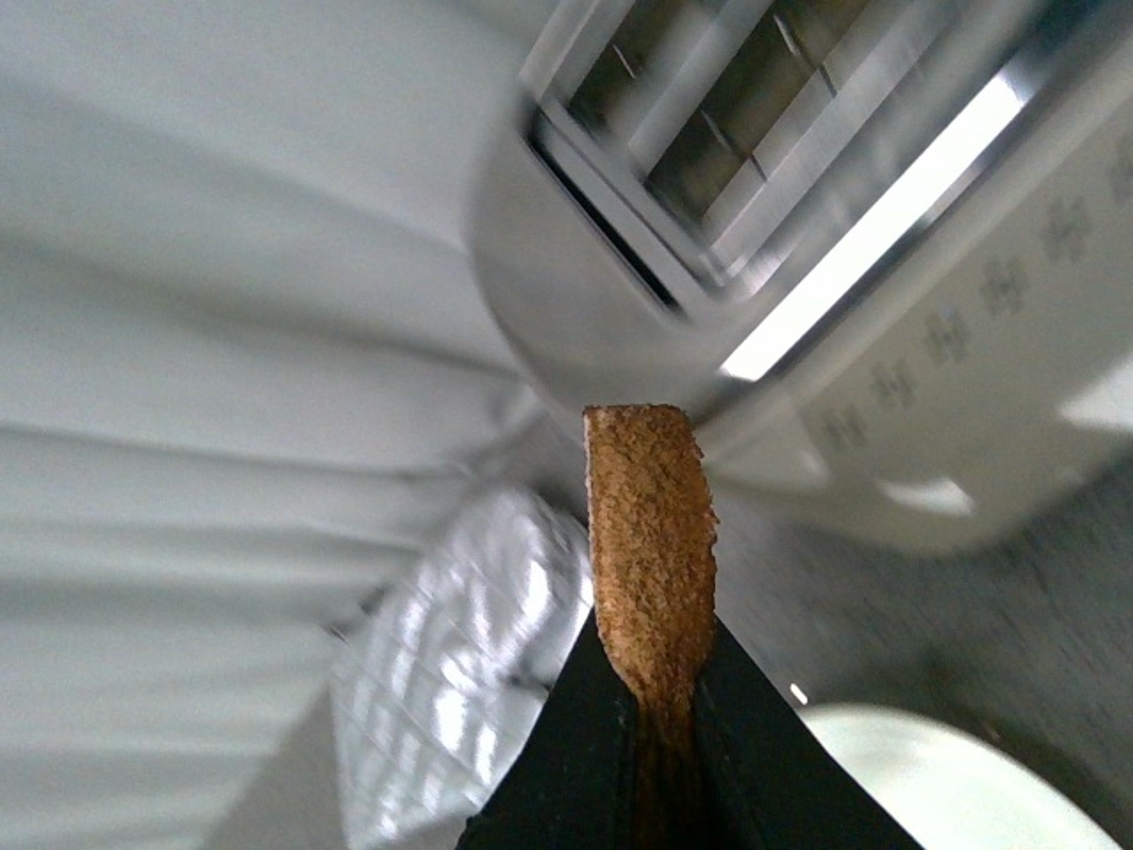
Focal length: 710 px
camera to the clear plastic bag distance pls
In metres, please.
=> It's about 0.414 metres away.
